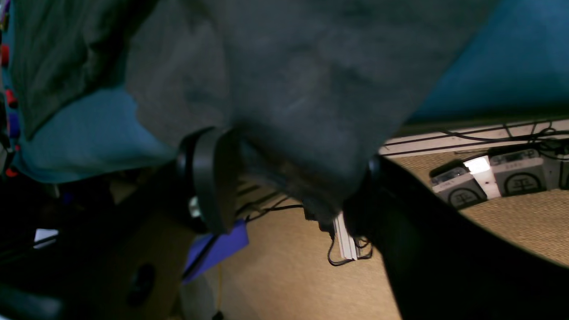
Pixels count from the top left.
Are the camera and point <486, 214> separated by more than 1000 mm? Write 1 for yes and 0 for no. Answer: 0
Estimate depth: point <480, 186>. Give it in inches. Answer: Close to 24.8 in.
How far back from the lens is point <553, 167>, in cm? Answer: Roughly 54.4 cm.
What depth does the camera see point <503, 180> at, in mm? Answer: It's roughly 599 mm from the lens.
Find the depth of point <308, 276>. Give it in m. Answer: Somewhere near 1.046 m.
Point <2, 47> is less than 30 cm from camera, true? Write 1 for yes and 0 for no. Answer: 0
